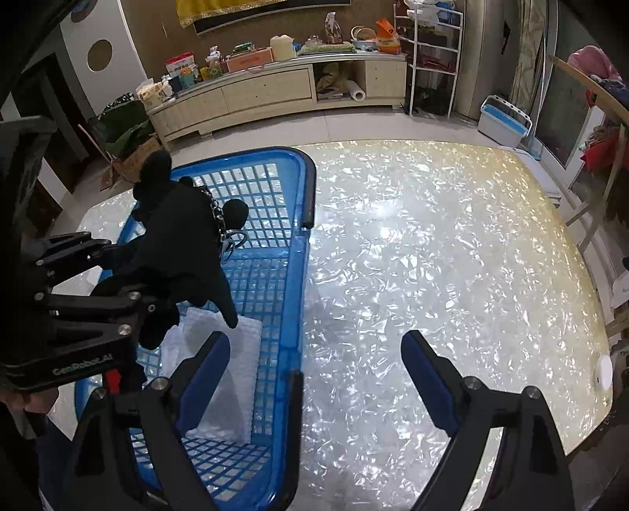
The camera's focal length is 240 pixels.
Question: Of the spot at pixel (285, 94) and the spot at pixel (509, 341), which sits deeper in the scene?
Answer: the spot at pixel (285, 94)

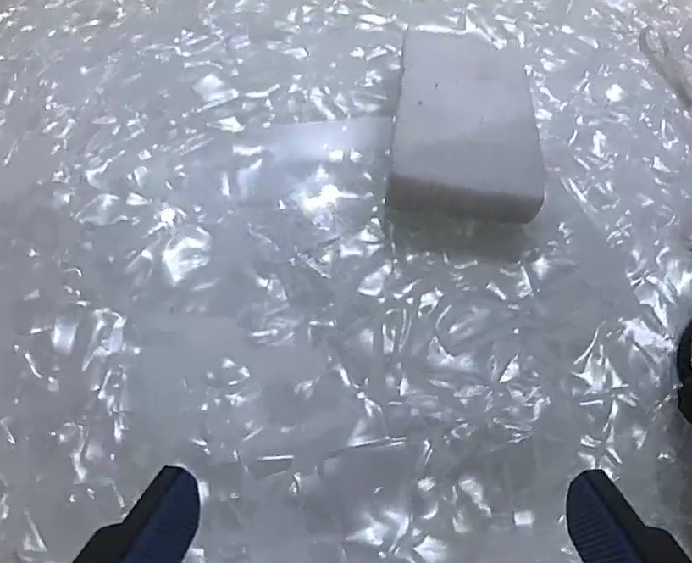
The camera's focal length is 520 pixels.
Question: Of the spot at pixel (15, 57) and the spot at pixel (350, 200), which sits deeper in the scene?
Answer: the spot at pixel (15, 57)

